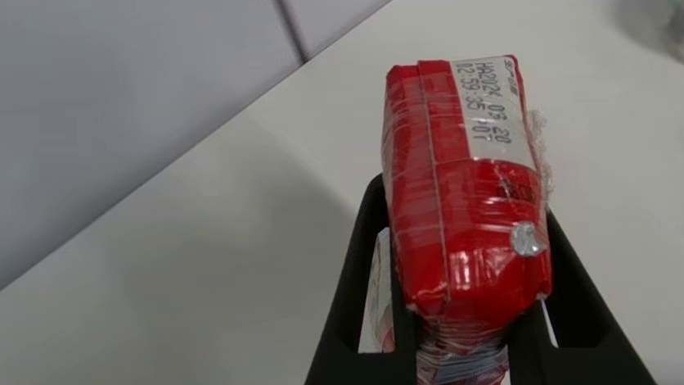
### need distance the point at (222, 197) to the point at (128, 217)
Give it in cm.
5.0 cm

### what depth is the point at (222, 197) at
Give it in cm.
28.2 cm

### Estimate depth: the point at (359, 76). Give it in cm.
30.1 cm

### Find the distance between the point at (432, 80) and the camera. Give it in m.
0.096 m

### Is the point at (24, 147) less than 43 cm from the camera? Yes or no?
yes

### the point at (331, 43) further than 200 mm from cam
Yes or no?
yes

